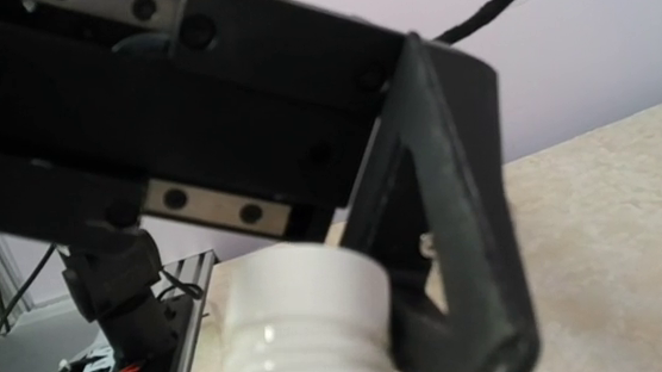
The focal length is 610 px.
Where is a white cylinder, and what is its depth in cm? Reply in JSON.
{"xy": [308, 304], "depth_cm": 9.2}
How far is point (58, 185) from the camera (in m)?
0.127
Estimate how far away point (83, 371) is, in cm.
59.8
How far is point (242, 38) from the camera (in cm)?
12.8
